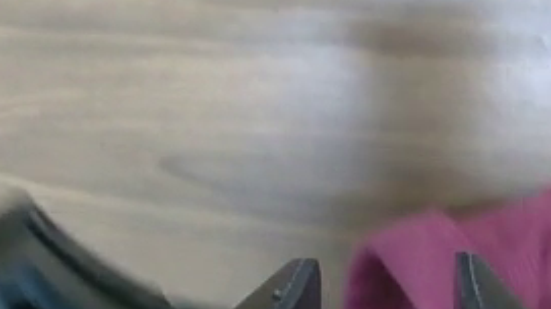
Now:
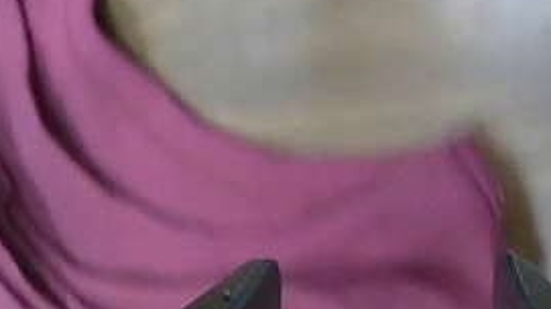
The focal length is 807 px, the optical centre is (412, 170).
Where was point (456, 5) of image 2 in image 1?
out of view
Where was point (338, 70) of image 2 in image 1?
out of view
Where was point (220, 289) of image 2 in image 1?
on the gripper
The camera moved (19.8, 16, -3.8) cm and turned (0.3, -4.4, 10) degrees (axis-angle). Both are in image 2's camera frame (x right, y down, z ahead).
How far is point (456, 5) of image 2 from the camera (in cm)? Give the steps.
Match in image 1: out of view, so can't triangulate
Estimated depth: about 21.2 cm
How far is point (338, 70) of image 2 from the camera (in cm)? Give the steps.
Match in image 1: out of view, so can't triangulate
Estimated depth: about 23.1 cm
